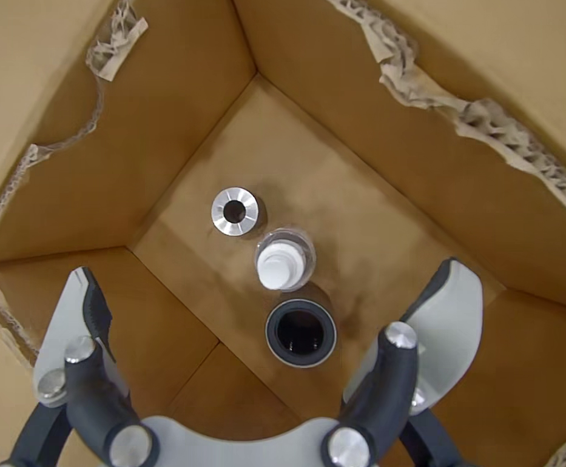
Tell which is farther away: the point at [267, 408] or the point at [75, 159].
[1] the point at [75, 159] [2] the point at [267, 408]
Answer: 2
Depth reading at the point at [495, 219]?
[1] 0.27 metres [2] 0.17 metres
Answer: 2
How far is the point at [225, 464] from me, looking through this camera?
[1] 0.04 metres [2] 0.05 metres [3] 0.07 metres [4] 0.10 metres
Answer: 2
